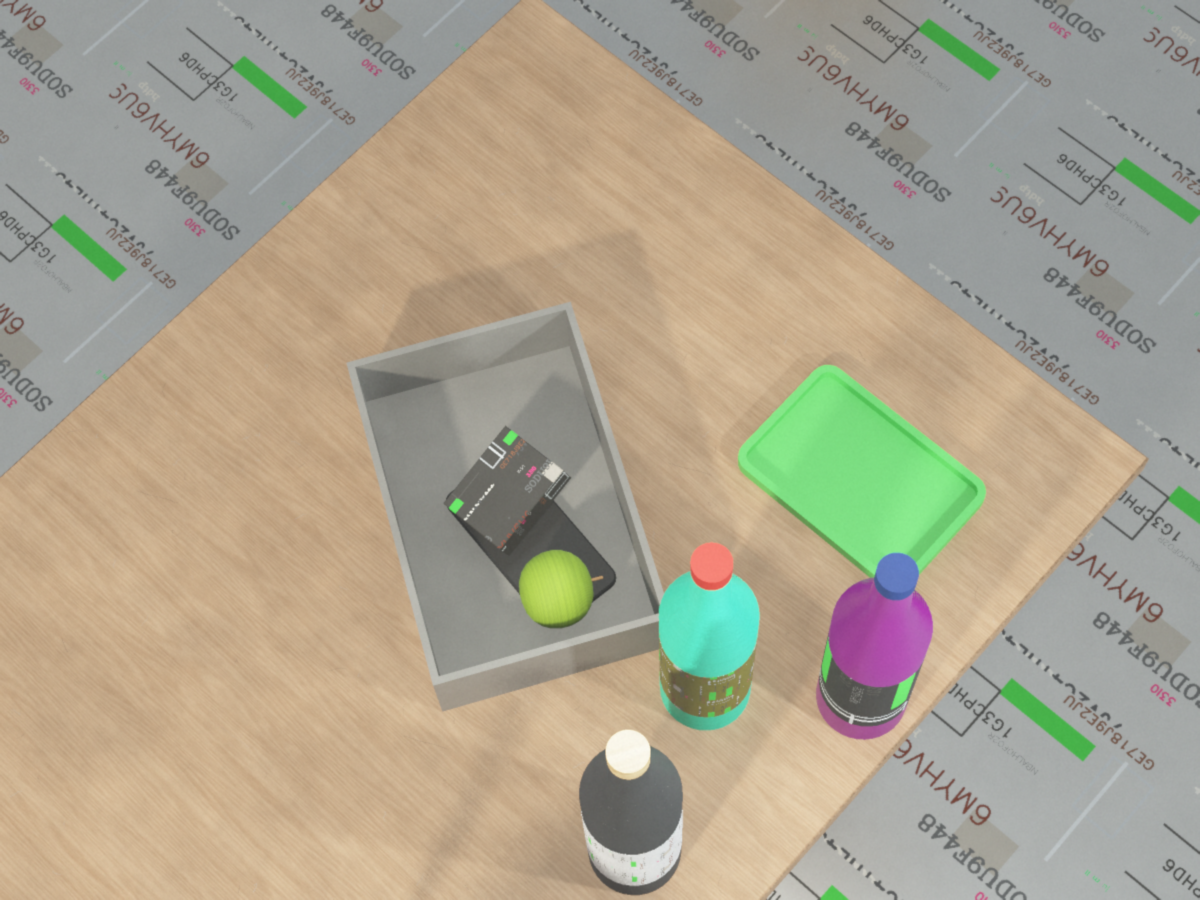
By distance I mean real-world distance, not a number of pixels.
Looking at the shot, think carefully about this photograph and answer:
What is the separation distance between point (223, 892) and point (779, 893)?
1039mm

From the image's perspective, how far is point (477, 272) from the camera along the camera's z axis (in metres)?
1.917

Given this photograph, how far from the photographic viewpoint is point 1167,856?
101.62 inches

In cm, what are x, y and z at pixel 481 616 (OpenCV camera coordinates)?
(-10.1, 14.1, 178.3)

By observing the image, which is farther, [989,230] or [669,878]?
[989,230]

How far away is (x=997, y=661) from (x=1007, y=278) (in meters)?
0.553

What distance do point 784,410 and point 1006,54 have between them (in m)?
1.388

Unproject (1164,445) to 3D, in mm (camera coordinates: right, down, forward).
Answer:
(751, -6, 2796)

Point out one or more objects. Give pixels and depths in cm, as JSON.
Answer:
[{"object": "box", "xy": [507, 490], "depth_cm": 177.6}]

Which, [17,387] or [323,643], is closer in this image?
[323,643]

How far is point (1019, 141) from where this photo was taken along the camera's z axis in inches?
117.56

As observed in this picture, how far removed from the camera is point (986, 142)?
2987 mm

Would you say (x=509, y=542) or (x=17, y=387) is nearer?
(x=509, y=542)

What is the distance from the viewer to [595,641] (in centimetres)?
170.2

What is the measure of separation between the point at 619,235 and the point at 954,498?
39.1 cm

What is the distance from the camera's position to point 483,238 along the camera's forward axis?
193.1 centimetres

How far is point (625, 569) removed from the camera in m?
1.796

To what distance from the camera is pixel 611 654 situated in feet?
5.727
